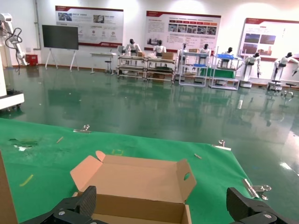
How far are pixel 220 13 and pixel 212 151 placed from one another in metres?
5.786

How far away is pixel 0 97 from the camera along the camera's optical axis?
2.389 m

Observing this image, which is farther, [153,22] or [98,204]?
[153,22]

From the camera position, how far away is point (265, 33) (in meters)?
5.160

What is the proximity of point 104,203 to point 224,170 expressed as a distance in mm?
388

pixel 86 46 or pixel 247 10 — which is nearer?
pixel 247 10

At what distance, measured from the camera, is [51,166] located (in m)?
0.538

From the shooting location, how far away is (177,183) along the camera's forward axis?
0.478m

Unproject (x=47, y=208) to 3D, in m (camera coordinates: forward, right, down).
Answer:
(0.398, -0.227, 0.210)

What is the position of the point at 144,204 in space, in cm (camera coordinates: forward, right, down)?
(39.2, -1.2, 19.7)

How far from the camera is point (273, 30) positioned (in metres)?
5.119

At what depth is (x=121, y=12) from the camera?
5.592 m

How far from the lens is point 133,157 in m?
0.624

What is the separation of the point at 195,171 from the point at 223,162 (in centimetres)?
13.2

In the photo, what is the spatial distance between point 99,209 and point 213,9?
242.48 inches

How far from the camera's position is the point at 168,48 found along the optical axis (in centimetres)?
575.4

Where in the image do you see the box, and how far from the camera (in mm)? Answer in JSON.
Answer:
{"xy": [140, 179], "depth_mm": 477}

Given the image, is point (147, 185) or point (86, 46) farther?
point (86, 46)
